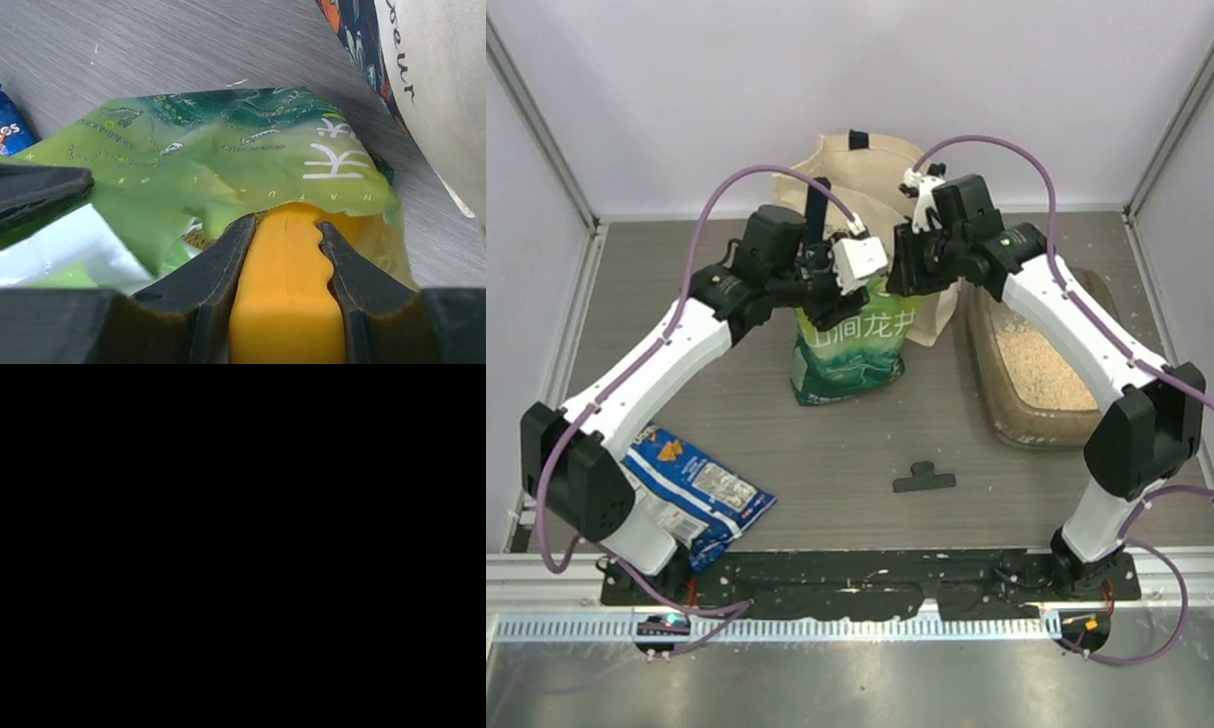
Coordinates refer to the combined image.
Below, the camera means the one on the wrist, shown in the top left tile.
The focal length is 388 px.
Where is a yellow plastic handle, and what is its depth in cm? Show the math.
Pixel: (283, 310)
Edges: (232, 308), (338, 305)
Span in the image = √((338 - 232)² + (308 - 305)²) = 106 px
True span ≈ 2.1 cm
Distance from the camera = focal length · true span / span in the image = 388 · 2.1 / 106 = 7.7 cm
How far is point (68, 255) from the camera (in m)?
0.141
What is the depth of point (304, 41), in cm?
34.7
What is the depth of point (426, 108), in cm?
13.1
